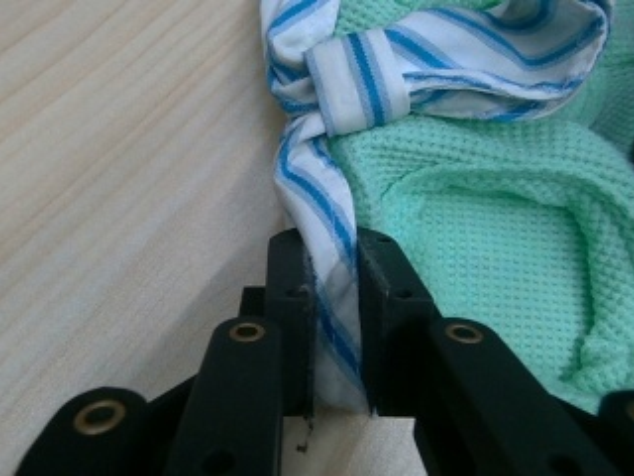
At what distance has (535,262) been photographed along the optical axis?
124 millimetres

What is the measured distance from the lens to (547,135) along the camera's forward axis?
11.7 centimetres

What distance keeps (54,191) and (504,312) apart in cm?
12.8

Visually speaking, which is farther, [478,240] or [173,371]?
[478,240]

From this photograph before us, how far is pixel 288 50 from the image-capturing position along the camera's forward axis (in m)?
0.115

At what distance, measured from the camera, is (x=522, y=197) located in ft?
0.410

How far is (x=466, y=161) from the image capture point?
117mm

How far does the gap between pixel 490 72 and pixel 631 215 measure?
0.051 metres

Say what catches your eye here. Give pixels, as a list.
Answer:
- blue-and-white striped fabric tie (337, 199)

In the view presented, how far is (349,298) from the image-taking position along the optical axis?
0.288 feet

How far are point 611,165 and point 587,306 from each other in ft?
0.125

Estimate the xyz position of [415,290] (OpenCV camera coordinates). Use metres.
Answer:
(0.017, 0.009, 0.074)

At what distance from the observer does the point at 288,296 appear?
7.4cm

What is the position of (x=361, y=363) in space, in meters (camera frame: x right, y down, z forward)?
(0.009, 0.024, 0.084)

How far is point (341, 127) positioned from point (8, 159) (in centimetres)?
9.5

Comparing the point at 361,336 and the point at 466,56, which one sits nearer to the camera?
the point at 361,336

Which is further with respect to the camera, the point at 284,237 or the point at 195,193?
the point at 195,193

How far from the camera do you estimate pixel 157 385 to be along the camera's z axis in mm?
103
